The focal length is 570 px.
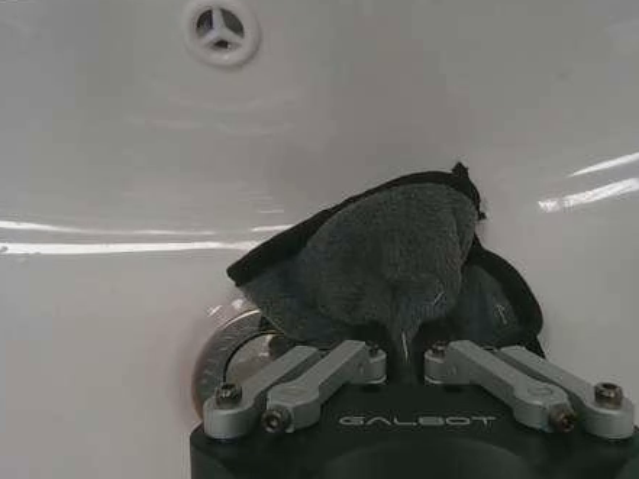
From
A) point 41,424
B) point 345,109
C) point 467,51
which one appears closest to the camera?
point 467,51

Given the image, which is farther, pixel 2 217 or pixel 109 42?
pixel 2 217

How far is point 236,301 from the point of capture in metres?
0.253

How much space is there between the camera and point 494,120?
0.720 feet

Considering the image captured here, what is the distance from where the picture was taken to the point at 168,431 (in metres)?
0.239

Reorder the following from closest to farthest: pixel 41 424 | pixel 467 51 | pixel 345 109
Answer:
1. pixel 467 51
2. pixel 345 109
3. pixel 41 424

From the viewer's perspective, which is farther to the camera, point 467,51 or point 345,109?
point 345,109

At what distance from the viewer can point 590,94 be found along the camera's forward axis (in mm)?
208

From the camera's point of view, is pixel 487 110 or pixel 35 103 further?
pixel 35 103

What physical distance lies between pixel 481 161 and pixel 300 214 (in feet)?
0.273

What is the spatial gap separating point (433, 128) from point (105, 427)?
183mm

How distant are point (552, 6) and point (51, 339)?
9.80 inches

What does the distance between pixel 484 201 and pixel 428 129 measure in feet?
0.139

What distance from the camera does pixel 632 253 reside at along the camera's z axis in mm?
231

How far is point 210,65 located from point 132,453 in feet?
0.520

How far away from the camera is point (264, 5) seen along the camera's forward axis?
0.205m

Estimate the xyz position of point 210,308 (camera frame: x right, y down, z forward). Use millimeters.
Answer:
(-47, 30, 254)

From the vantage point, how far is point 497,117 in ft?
0.717

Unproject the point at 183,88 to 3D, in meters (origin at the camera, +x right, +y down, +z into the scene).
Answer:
(-0.054, -0.061, 0.229)

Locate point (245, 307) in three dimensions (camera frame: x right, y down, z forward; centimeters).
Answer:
(-3.1, 2.9, 25.0)

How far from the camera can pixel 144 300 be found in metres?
0.262

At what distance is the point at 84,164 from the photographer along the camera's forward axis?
25.8 centimetres

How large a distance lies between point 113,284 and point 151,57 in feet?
0.347
